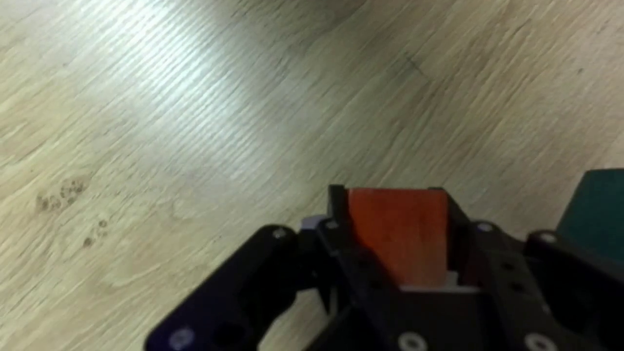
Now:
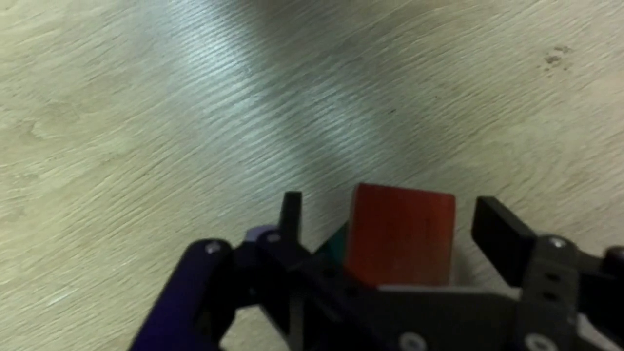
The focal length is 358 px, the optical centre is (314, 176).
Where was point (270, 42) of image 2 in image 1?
[426, 20]
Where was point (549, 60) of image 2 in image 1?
out of view
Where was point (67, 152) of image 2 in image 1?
[229, 219]
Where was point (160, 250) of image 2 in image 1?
hidden
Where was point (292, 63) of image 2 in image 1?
[459, 40]
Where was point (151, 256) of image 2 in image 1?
hidden
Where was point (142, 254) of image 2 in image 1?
hidden
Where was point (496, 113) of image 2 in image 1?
out of view
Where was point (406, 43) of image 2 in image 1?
out of view
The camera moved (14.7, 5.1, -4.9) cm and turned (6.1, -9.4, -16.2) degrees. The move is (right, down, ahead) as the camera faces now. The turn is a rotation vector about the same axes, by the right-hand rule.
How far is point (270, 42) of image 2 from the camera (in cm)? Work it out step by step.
In image 1: (426, 20)
Lens distortion: small
Without the rotation = (426, 20) rotated by (-6.1, 9.4, 16.2) degrees = (525, 100)
Parallax in x = 525 − 270 = 255 px
Pixels from centre = 525 − 314 = 211 px
Depth = (focal length × move right − pixels from centre × move ahead) / parallax = (358 × 14.7 − 211 × (-4.9)) / 255 = (5262.6 − (-1033.9)) / 255 = 6296.5 / 255 = 24.7 cm
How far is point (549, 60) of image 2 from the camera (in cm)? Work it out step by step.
In image 1: out of view, so can't triangulate
Depth ≈ 23.3 cm
